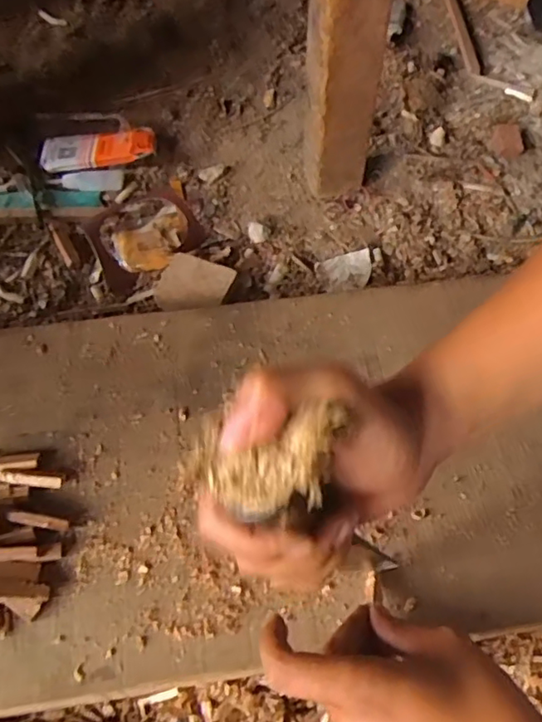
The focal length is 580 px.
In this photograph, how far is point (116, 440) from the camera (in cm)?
44.3

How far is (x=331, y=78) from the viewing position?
0.475 m

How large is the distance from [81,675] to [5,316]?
0.317 metres

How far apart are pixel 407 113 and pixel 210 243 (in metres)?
0.287

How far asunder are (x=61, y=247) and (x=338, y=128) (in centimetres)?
29.2

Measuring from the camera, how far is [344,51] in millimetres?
455

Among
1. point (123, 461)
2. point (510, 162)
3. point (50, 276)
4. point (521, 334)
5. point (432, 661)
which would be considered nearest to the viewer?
point (521, 334)

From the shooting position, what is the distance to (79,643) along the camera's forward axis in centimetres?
37.6

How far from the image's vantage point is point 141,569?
0.397 meters

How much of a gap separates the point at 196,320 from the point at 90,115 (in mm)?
311

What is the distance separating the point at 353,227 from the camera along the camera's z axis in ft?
1.956

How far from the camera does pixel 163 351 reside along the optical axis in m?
0.481

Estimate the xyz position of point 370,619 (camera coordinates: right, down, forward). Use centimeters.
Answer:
(5.9, 15.3, 35.3)

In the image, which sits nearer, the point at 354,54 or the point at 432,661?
the point at 432,661

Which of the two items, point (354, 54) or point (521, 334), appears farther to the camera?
point (354, 54)

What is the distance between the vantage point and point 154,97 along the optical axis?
2.206 feet

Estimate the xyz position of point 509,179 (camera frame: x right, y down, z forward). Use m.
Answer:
(0.261, -0.199, 0.632)

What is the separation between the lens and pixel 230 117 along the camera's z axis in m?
0.672

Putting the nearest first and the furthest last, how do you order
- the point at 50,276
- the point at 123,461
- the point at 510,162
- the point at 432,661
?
the point at 432,661, the point at 123,461, the point at 50,276, the point at 510,162

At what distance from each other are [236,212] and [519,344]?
0.399 m

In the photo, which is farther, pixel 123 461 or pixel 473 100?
pixel 473 100

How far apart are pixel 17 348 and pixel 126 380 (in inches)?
3.83

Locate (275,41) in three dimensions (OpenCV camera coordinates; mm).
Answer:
(5, -412, 734)
